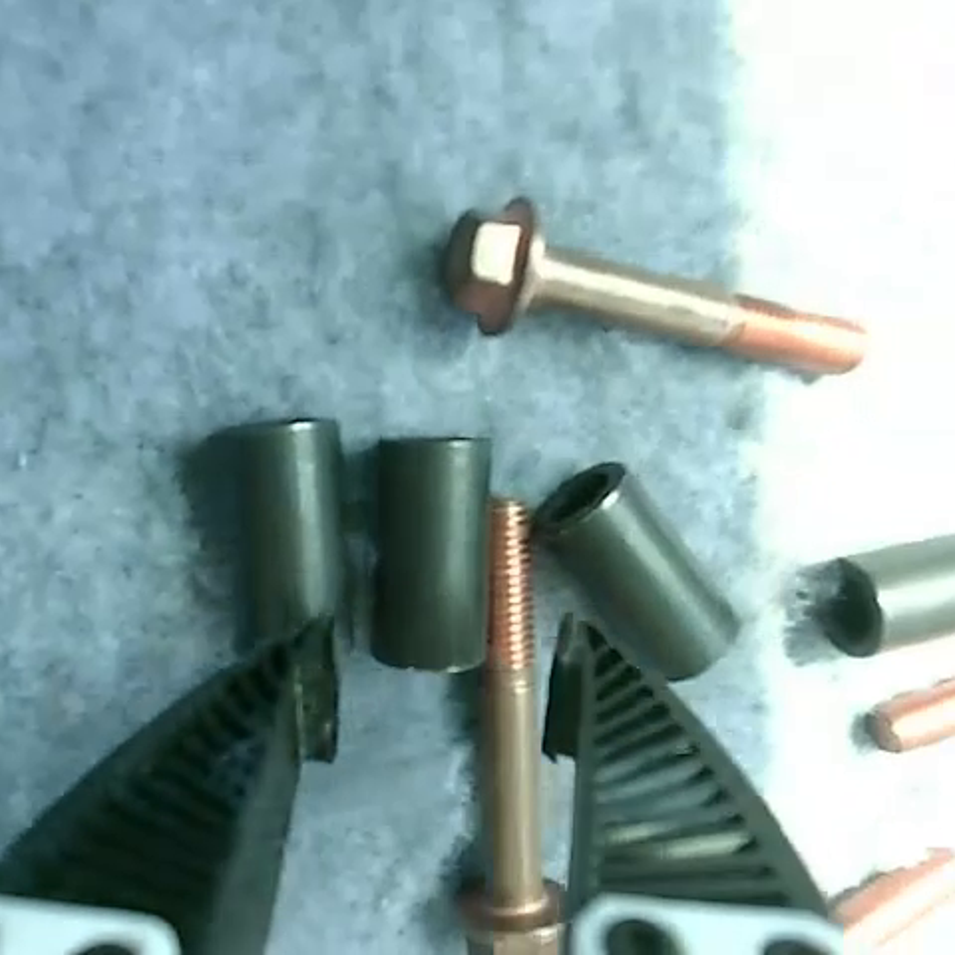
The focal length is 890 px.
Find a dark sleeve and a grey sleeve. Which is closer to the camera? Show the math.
Dark sleeve: pixel (426, 552), depth ≈ 12.8 cm
Grey sleeve: pixel (918, 587), depth ≈ 14.9 cm
Comparison: 12.8 < 14.9
Answer: dark sleeve
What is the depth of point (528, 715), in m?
0.142
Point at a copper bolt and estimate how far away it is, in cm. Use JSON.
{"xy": [508, 677], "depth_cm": 14.1}
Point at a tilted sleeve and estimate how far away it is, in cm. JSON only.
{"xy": [635, 568], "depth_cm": 13.7}
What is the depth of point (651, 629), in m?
0.140
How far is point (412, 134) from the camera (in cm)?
13.6
